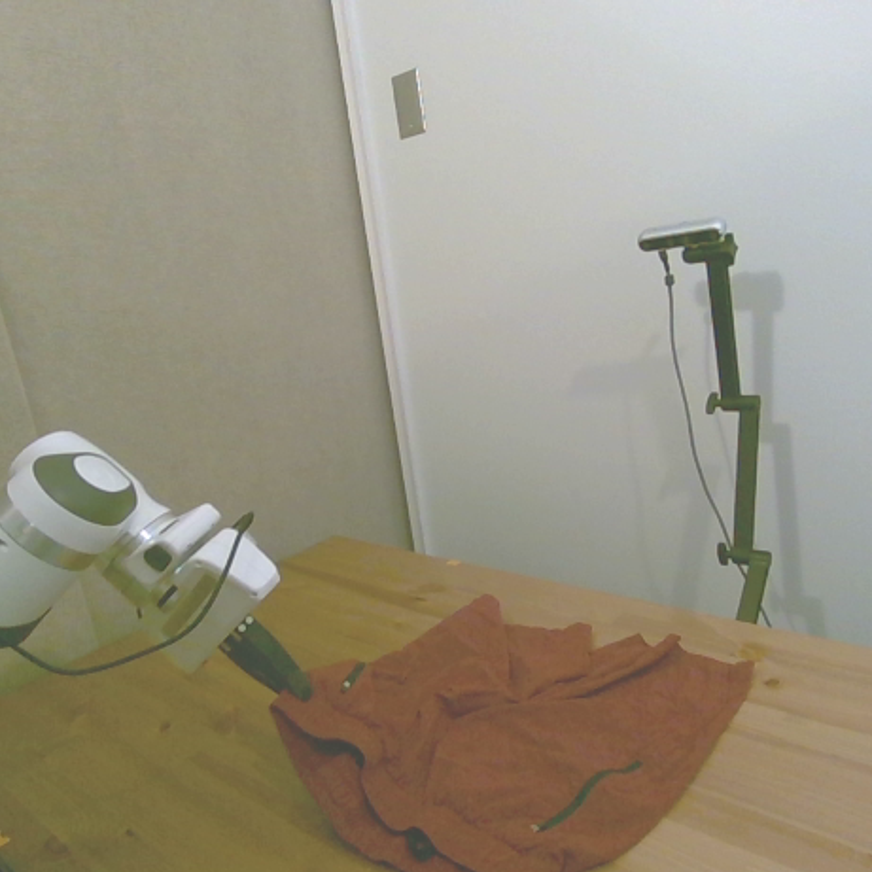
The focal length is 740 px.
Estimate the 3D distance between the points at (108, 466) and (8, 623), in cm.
15.2
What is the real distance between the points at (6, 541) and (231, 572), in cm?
17.7
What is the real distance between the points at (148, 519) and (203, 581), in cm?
8.1
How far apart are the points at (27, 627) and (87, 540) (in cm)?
10.0
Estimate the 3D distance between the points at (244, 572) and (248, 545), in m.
0.029
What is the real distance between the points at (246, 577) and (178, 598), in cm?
10.5
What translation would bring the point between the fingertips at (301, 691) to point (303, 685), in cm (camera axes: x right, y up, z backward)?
0.3, 0.7, 0.5
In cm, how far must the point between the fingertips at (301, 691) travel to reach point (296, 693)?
1.5
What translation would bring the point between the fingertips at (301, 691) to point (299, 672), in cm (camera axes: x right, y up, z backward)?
-0.2, 1.9, 0.2
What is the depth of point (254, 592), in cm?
66.4
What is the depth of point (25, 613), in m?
0.617
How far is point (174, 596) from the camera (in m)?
0.717
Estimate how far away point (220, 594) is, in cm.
68.4
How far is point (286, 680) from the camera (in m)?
0.725
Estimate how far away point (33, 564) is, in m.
0.598
